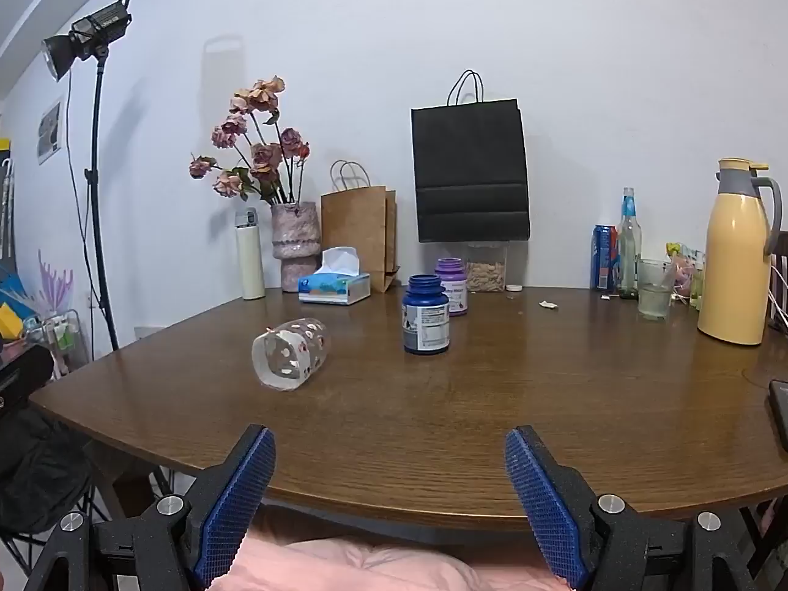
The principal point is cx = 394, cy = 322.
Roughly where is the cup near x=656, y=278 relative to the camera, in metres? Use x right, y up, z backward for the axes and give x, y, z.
0.497, 0.092, -0.569
